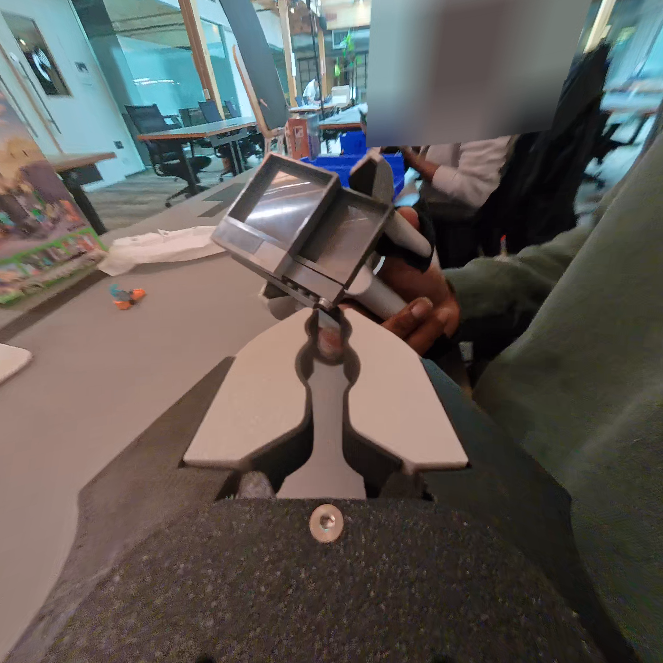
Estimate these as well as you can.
Operator: What's the range from the camera to the spot at 67,68?
Robot: Approximately 4.082 metres.
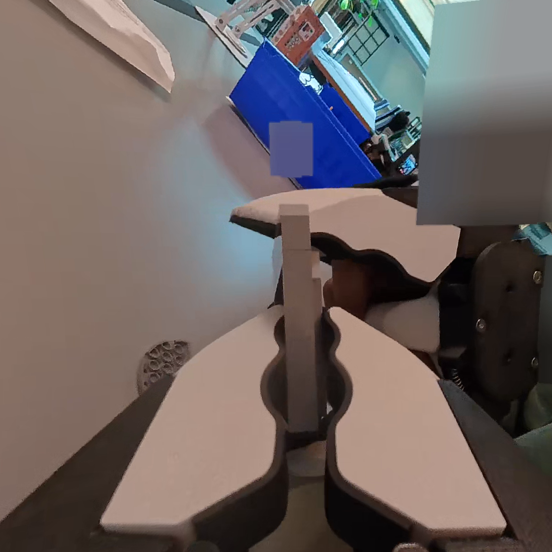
Operator: What's the range from the camera to the spot at 185,242?
Robot: Approximately 0.328 metres.
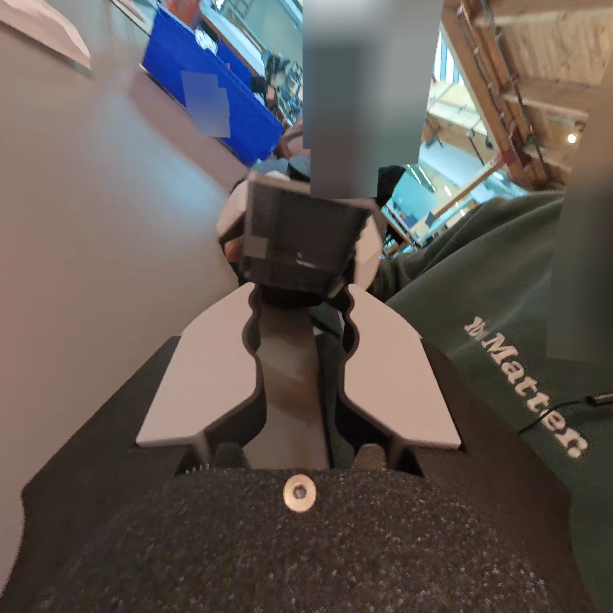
Operator: What's the range from the camera to the spot at 104,262?
Robot: Approximately 0.202 metres.
